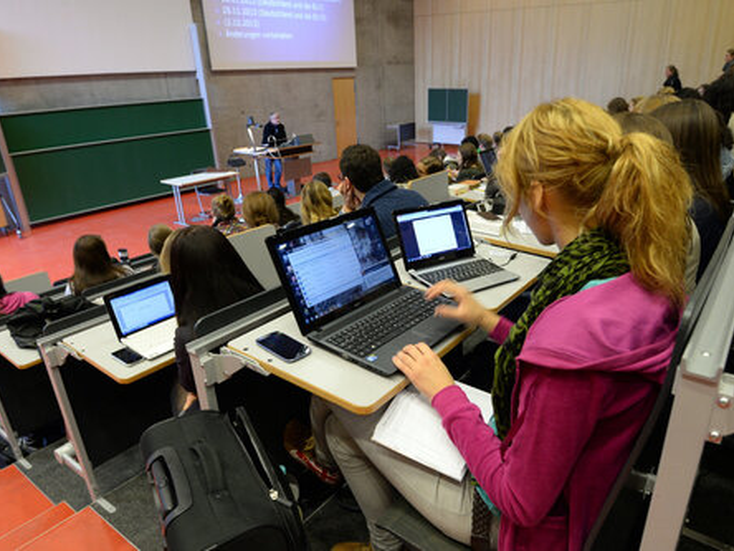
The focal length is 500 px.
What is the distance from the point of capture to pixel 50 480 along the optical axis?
9.21 ft

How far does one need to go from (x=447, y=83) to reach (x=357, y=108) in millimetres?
2488

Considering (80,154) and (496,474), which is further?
(80,154)

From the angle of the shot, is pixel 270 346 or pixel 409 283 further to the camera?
pixel 409 283

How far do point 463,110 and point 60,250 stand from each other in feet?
28.8

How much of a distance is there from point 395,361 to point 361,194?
1946 mm

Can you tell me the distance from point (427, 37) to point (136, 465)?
40.0 ft

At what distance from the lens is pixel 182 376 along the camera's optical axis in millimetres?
1880

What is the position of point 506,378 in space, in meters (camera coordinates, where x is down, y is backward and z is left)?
(0.22, -1.05, -0.30)

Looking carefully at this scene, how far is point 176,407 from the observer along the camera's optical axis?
251cm

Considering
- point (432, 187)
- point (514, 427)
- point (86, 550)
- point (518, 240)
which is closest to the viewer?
point (514, 427)

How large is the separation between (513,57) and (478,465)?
12.0m

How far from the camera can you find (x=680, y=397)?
0.68m

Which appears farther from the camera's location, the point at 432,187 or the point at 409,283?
the point at 432,187

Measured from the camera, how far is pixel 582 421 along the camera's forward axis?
0.81 metres

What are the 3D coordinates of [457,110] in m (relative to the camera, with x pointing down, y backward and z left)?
(-3.95, -11.84, -2.18)

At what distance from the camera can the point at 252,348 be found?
147 cm

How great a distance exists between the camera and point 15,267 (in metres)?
6.09

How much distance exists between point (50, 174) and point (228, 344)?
7.32 metres

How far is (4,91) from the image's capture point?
6998 millimetres

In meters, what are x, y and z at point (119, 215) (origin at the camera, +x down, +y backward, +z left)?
(-0.89, -7.91, 3.67)

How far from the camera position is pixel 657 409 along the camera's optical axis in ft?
2.37

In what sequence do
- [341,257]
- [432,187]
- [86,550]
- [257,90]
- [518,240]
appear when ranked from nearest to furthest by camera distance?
[341,257], [86,550], [518,240], [432,187], [257,90]
